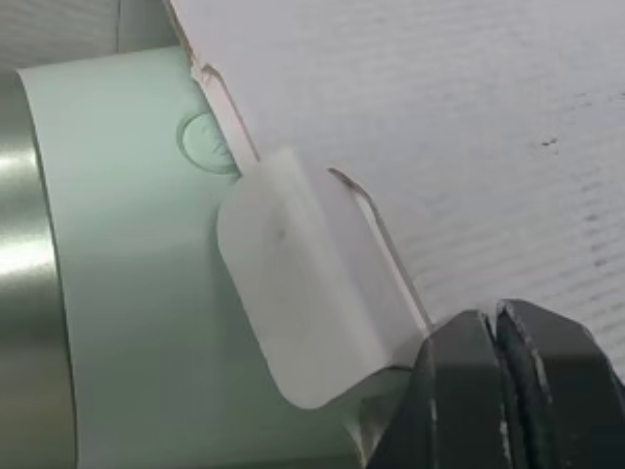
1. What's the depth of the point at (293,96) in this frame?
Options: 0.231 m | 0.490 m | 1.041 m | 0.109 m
0.109 m
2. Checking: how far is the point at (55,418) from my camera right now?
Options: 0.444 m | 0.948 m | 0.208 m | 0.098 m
0.098 m
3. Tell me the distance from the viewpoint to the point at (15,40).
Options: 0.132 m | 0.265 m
0.132 m
